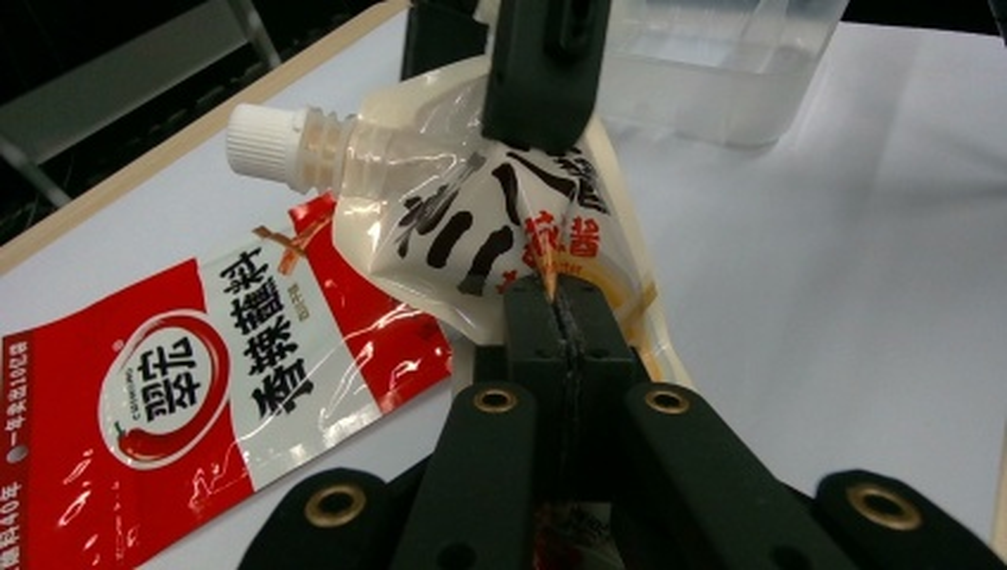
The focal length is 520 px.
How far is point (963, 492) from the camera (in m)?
0.177
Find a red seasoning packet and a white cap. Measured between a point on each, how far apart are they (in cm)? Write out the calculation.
Red seasoning packet: at (179, 393), depth: about 24.5 cm
White cap: at (264, 129), depth: about 11.7 cm
Offset in the image plane: about 13.3 cm
Depth offset = 24.5 - 11.7 = 12.8 cm
Distance = sqrt(offset in the image plane^2 + depth offset^2) = sqrt(13.3^2 + 12.8^2) = 18.5 cm
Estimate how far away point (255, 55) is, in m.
1.734
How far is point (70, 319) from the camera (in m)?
0.282
